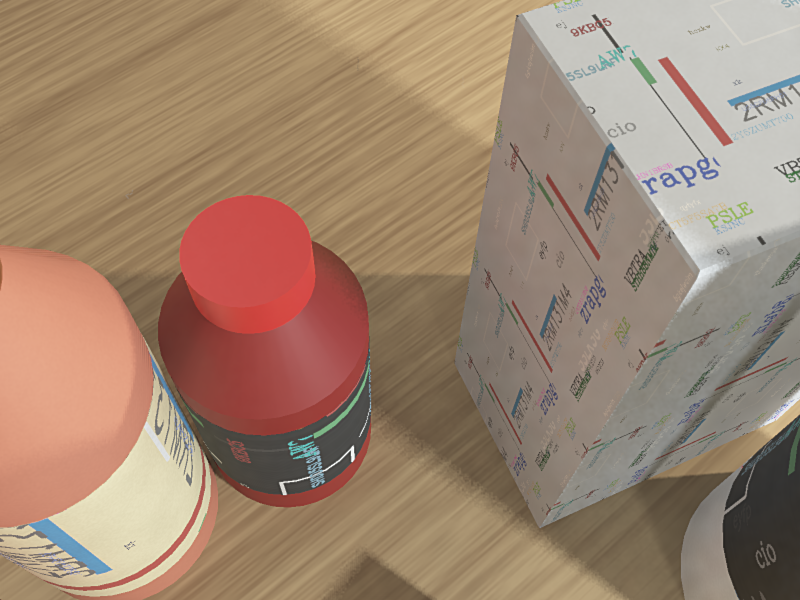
Operator: Estimate the distance from the camera to the bottle at pixel (269, 351). Say it as you would aloud.
Robot: two hundred eleven millimetres
Operator: What's the z-distance of the spot at (715, 319) from the camera? Say it as you would aloud.
Robot: one hundred seventy millimetres
Operator: At what distance from the camera does the spot at (16, 506) appear? Say it as you would aloud.
Robot: one hundred eighty-two millimetres
Operator: The box at pixel (637, 242) or the spot at (113, 437), farther from camera?
Robot: the spot at (113, 437)
Operator: does the spot at (314, 483) exceed 500 millimetres in distance from the camera
Write 1 for yes and 0 for no.
Robot: 0
Operator: How far away from the viewer does the spot at (209, 224) sit? Say it as you would aloud.
Robot: two hundred five millimetres
